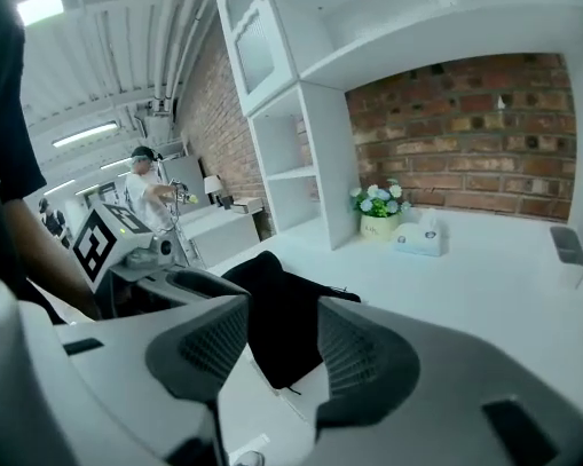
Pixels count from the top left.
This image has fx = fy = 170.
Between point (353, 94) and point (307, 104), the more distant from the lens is point (353, 94).
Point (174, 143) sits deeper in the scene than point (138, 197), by fifty-three inches.
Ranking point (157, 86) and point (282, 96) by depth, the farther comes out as point (157, 86).
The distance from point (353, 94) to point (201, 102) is seventy-four inches.
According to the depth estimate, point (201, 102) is fifty-nine inches from the camera.
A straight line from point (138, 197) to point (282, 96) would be fifty-three inches long.
